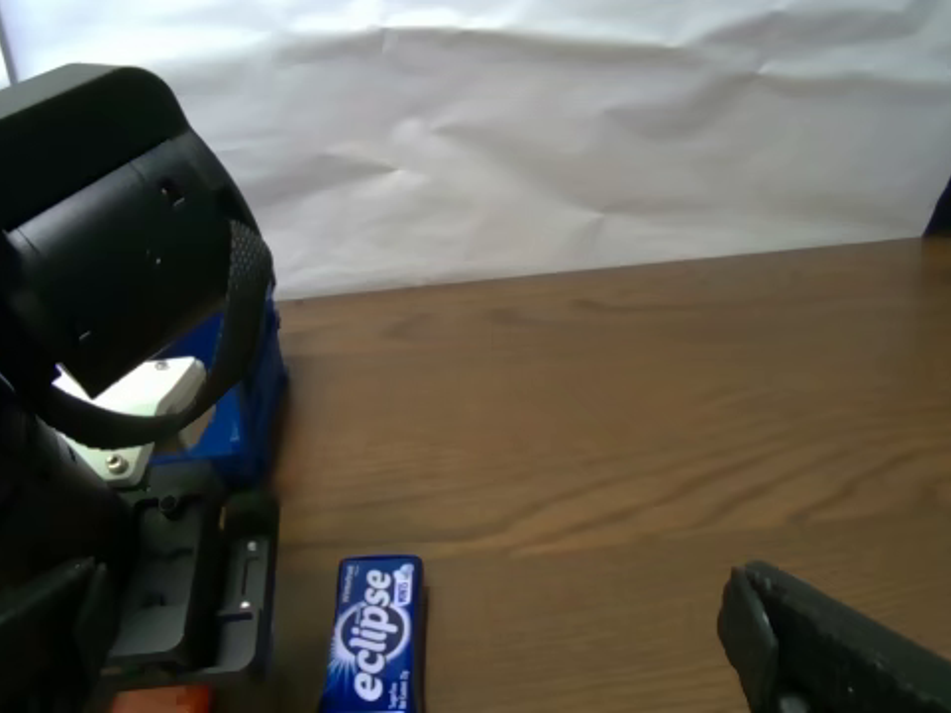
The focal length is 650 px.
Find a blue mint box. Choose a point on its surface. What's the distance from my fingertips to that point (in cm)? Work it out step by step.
Where the fingertips would meet: pixel (428, 562), depth ~ 9.9 cm
Blue mint box: pixel (375, 676), depth ~ 24.6 cm
Ahead = object depth - fingertip depth = 24.6 - 9.9 = 14.7 cm
Right of the fingertips ~ -2.0 cm
Down from the fingertips ~ 8.9 cm
Straight-line distance = sqrt(ahead**2 + right**2 + down**2) = sqrt(14.7**2 + (-2.0)**2 + 8.9**2) = 17.3 cm
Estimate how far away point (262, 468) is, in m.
0.386
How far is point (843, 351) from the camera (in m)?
0.468
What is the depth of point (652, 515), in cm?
34.1
